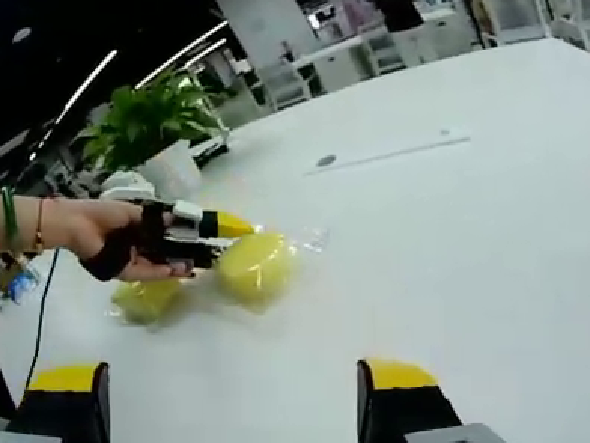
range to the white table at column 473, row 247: 255mm
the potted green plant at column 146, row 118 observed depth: 689mm
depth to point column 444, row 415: 70mm
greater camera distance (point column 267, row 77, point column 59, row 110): point column 59, row 110
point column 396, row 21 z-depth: 2257mm
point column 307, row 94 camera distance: 3178mm
